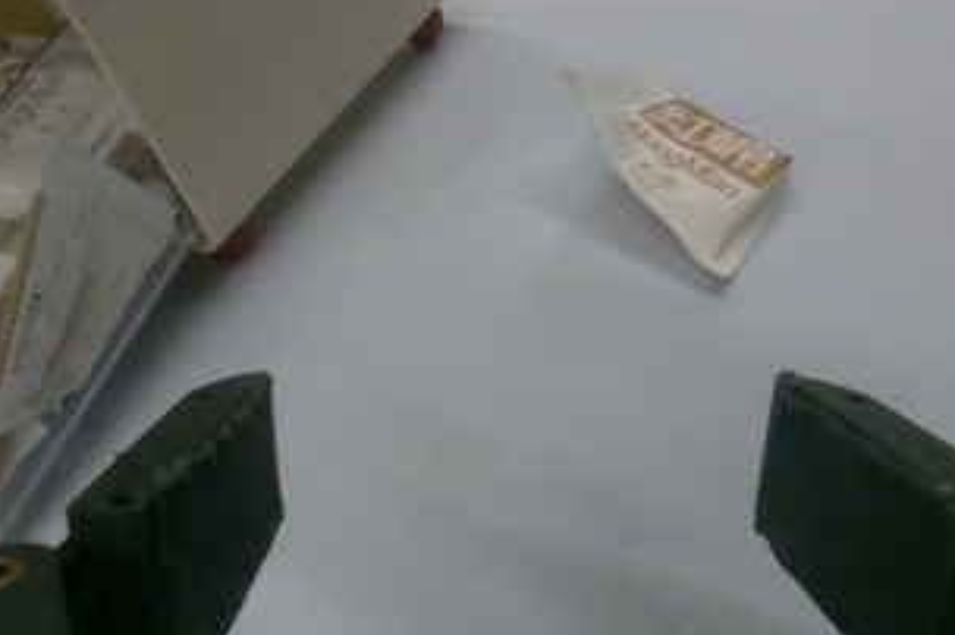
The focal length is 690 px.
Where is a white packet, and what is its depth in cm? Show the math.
Pixel: (702, 171)
Edge pixels: (592, 120), (764, 223)
Size in the image = √((764 - 592)² + (223 - 120)²) = 200 px
True size ≈ 5.2 cm
Distance = focal length × true size / size in the image = 690 × 5.2 / 200 = 17.9 cm
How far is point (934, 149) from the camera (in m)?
0.185
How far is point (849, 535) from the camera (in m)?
0.078
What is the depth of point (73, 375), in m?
0.167
